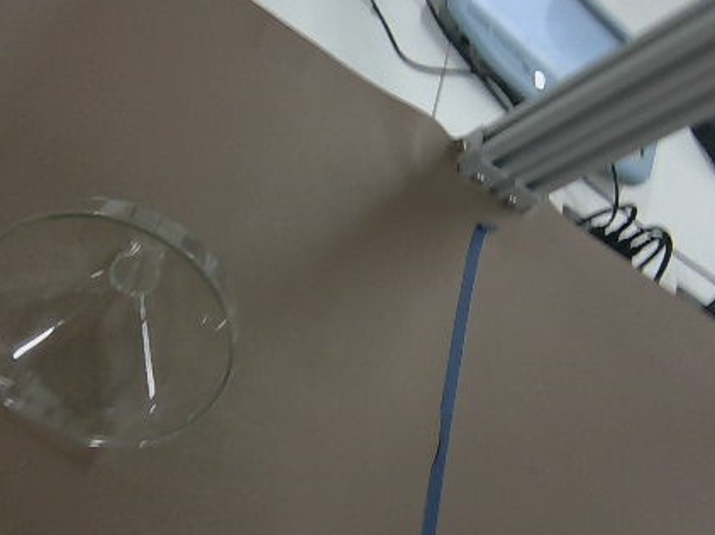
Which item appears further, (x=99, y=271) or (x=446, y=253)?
(x=446, y=253)

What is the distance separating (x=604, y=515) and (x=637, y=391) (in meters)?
0.117

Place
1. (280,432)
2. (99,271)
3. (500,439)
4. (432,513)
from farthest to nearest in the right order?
(500,439), (432,513), (280,432), (99,271)

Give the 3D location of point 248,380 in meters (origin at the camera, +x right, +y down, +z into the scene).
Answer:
(-0.056, 0.058, 0.403)

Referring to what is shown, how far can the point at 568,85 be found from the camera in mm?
498

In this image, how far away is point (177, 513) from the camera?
1.161 feet

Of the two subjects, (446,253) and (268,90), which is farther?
(446,253)

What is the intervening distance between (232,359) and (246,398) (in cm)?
2.1

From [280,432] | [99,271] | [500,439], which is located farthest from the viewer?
[500,439]

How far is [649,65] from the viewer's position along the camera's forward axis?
459mm

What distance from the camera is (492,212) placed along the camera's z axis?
592 mm

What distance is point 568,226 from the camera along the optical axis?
0.655 meters

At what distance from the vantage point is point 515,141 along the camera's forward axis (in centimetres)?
52.6

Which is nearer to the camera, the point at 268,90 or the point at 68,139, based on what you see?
the point at 68,139

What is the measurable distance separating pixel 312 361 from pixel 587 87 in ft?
0.767

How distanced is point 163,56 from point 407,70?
1.093 feet

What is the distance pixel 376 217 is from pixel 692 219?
1.648 ft

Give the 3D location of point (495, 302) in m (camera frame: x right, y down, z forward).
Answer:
(0.095, 0.024, 0.557)

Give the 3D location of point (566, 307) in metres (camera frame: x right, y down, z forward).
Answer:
(0.156, 0.030, 0.607)

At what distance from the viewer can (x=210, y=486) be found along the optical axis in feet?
1.212

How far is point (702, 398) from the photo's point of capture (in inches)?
27.16

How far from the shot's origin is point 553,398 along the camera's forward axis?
0.561 meters

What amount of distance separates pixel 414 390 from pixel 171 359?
16.3 cm
